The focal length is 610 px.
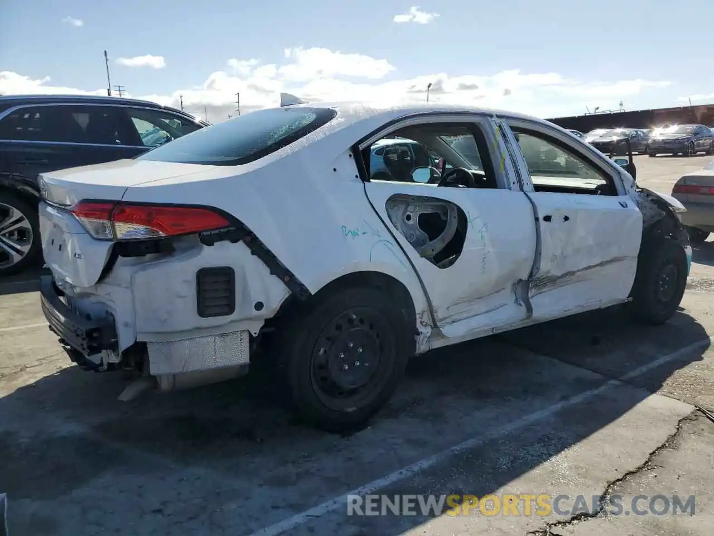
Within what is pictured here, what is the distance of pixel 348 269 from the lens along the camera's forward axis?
296 centimetres

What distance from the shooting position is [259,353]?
3.07 m

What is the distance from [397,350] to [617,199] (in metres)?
2.28

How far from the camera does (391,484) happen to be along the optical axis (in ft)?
9.12

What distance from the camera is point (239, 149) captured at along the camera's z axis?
10.3ft

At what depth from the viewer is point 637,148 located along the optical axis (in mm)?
30672

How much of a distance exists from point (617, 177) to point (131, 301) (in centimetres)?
362

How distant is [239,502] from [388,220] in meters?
1.51

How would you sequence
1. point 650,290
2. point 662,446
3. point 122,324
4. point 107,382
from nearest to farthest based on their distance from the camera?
point 122,324 → point 662,446 → point 107,382 → point 650,290

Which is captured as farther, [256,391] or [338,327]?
[256,391]

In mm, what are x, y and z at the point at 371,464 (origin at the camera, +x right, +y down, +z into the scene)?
(71, 946, 2949)

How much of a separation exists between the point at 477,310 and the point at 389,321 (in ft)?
2.46

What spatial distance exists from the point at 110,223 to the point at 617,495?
2523 millimetres

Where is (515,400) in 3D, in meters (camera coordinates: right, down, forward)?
(0.96, 0.80, 3.70)

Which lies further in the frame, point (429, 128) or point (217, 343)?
point (429, 128)

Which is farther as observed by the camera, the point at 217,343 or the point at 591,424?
the point at 591,424

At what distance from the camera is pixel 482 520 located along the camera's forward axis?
8.39ft

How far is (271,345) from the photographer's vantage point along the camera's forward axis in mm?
3018

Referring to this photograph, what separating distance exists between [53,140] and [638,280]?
5892mm

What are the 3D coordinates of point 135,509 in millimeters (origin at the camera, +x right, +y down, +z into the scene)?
(-923, 1007, 2557)

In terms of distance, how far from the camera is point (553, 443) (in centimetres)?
319

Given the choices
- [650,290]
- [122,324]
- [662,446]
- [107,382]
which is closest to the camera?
[122,324]

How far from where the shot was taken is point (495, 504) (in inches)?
105
